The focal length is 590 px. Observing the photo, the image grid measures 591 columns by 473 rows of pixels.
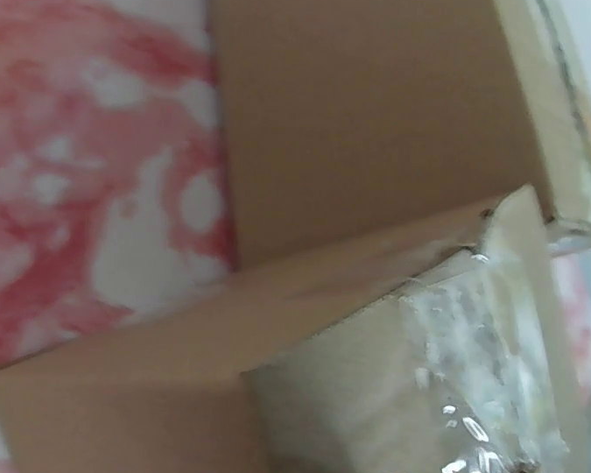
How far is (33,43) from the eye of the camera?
24.4 centimetres

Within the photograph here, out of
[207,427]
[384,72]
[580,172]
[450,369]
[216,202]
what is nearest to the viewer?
[207,427]

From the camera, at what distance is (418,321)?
0.366 ft

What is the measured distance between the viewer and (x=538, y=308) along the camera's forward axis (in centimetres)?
15.1

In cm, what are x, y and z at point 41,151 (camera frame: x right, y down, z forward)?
(-10.9, -3.6, 23.8)

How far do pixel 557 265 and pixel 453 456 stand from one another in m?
0.597

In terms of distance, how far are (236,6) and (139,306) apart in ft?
0.552

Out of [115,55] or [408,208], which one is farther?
[115,55]

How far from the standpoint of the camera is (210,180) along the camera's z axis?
0.302 metres

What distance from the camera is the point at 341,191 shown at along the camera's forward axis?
252mm

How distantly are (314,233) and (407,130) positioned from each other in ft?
0.207

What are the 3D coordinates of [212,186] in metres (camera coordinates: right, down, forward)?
(-0.042, -0.026, 0.302)

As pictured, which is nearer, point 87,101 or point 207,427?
point 207,427

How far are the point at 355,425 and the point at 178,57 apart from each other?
25.5 cm

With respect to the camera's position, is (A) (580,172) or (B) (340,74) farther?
(B) (340,74)

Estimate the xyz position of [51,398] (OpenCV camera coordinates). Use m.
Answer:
(-0.064, 0.044, 0.144)

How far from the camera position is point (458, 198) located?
211 millimetres

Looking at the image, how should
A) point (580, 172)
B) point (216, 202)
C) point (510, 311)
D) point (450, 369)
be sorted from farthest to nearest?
point (216, 202) → point (580, 172) → point (510, 311) → point (450, 369)

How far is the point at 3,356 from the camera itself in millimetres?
208

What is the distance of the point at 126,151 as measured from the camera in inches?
10.61

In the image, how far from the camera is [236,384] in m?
0.086

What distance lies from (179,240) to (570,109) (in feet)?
0.626

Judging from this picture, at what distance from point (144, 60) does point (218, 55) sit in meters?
0.046
